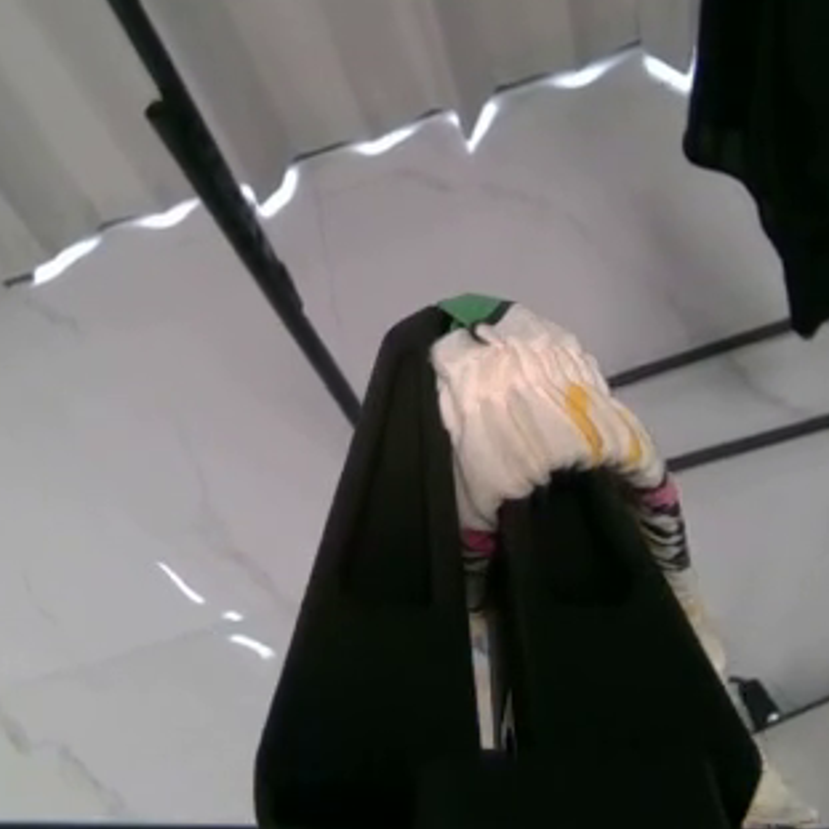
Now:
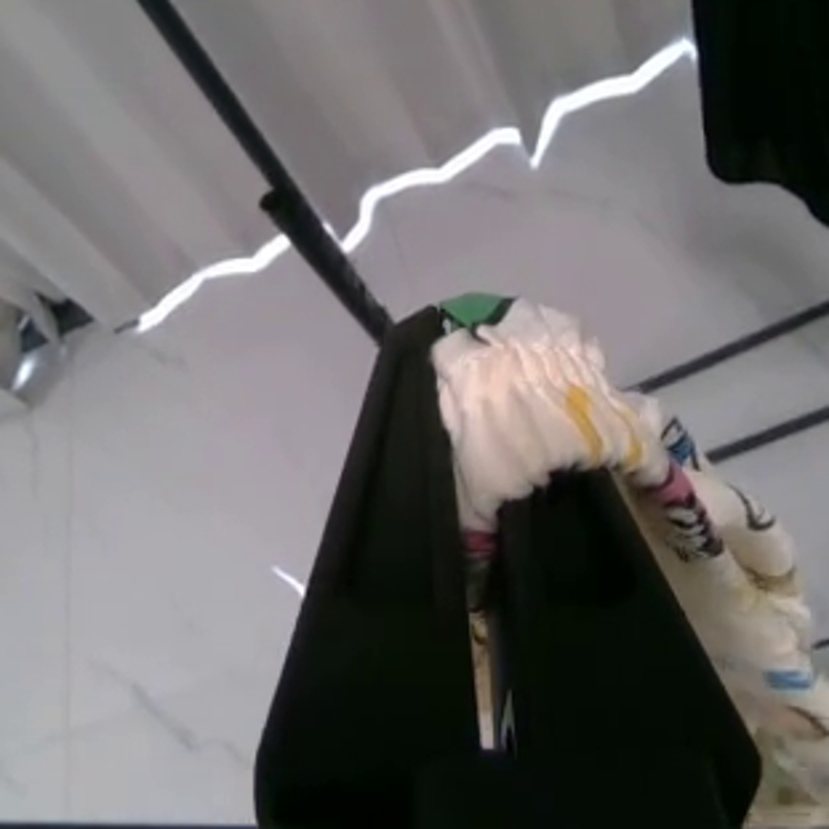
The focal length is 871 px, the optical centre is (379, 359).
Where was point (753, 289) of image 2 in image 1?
[684, 308]
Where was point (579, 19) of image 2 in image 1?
[537, 11]
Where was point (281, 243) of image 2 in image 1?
[193, 202]
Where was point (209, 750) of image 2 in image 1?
[42, 751]
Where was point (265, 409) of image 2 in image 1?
[156, 383]
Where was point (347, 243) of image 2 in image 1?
[266, 209]
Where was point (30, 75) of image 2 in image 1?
out of view
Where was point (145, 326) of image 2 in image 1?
[39, 280]
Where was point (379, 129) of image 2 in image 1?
[316, 99]
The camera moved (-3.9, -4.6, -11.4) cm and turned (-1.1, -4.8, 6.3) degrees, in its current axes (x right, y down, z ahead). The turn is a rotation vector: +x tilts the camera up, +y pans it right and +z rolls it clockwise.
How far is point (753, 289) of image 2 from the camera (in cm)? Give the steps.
In image 1: (684, 308)
Lens distortion: small
Corrected for the turn = (684, 308) rotated by (1.1, 4.8, -6.3) degrees = (760, 251)
Shift in y = 251 - 289 = -38 px
Pixels from centre = 251 - 359 = -108 px
Depth = (focal length * move down - pixels from centre * move ahead) / shift = (871 * (-4.6) - (-108) * (-11.4)) / (-38) = (-4006.6 - 1231.2) / (-38) = -5237.8 / (-38) = 137.8 cm
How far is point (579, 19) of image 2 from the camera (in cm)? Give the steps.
In image 1: (537, 11)
Lens distortion: small
Corrected for the turn = (537, 11) rotated by (1.1, 4.8, -6.3) degrees = (574, -34)
Shift in y = -34 - 19 = -53 px
Pixels from centre = -34 - 359 = -393 px
Depth = (focal length * move down - pixels from centre * move ahead) / shift = (871 * (-4.6) - (-393) * (-11.4)) / (-53) = (-4006.6 - 4480.2) / (-53) = -8486.8 / (-53) = 160.1 cm
